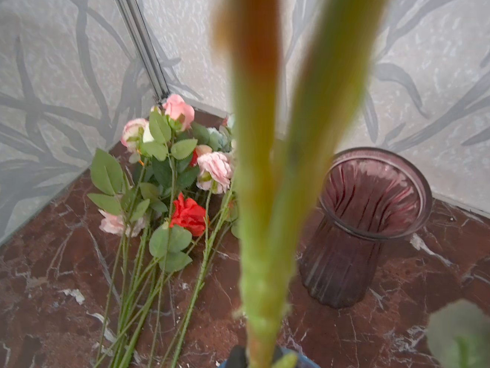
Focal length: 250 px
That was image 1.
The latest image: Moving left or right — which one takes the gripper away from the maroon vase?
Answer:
left
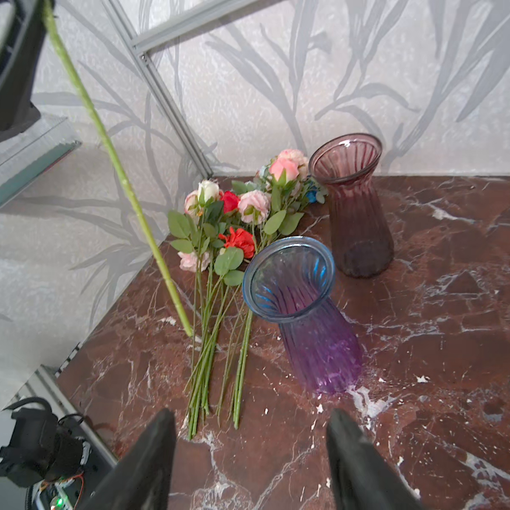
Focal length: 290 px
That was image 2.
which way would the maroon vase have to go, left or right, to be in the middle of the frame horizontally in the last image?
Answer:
left
